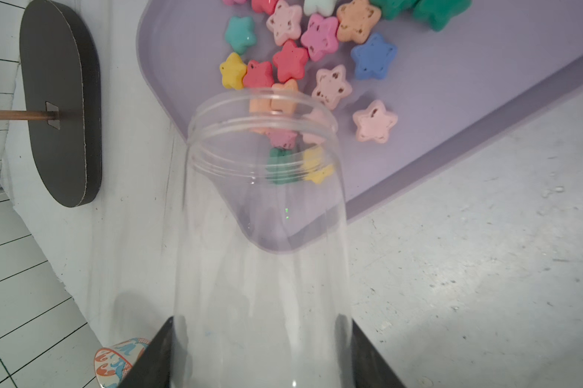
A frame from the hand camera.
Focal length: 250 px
how wide would u say the candies is
Options: 2.0 centimeters | 0.2 centimeters | 0.4 centimeters | 0.9 centimeters
2.0 centimeters
Quick one: depth of the lilac tray?
Options: 25.4 centimeters | 6.6 centimeters | 13.0 centimeters | 49.7 centimeters
13.0 centimeters
If you measured straight from the candies at x=318, y=37 to the lilac tray at x=465, y=91 with a ruler, what would you get?
Options: 16.7 centimeters | 34.6 centimeters | 8.1 centimeters
8.1 centimeters
Find the depth of the candies.
Options: 9.7 centimeters | 14.3 centimeters | 21.1 centimeters | 6.5 centimeters
14.3 centimeters
